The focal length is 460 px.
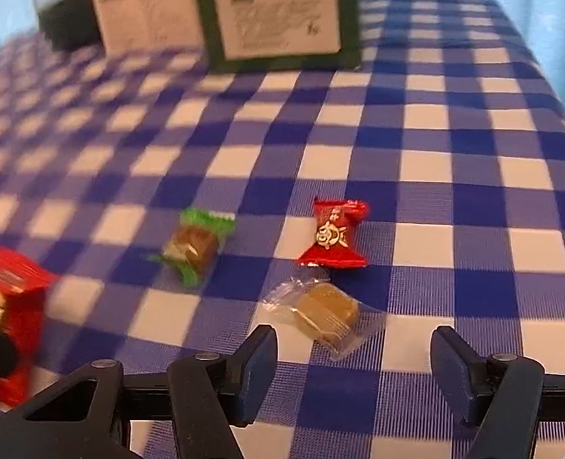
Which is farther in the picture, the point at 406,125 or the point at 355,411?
the point at 406,125

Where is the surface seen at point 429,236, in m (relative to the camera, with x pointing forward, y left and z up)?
(0.216, -0.070, -0.004)

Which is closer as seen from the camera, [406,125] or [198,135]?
[406,125]

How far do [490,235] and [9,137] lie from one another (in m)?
0.396

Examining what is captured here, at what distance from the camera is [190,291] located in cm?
21.5

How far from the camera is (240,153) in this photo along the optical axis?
0.937ft

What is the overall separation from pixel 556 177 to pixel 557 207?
0.025 meters

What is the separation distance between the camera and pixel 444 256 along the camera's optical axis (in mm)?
206

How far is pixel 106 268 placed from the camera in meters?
0.235

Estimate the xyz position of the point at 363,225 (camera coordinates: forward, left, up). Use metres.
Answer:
(0.229, -0.040, 0.002)

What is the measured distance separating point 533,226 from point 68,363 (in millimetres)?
233

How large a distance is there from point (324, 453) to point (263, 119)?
22.2 cm

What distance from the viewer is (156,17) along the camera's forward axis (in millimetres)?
439

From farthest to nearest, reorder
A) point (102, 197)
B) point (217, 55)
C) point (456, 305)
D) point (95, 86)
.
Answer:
point (95, 86) → point (217, 55) → point (102, 197) → point (456, 305)

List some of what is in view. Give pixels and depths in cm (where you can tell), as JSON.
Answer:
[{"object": "small red candy", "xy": [333, 236], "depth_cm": 20.5}, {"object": "green-wrapped candy", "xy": [195, 245], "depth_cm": 22.2}, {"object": "clear-wrapped brown candy", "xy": [327, 314]}]

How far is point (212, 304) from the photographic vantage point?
20.8 cm

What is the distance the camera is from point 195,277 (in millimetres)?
216

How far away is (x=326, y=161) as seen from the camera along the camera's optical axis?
10.52 inches
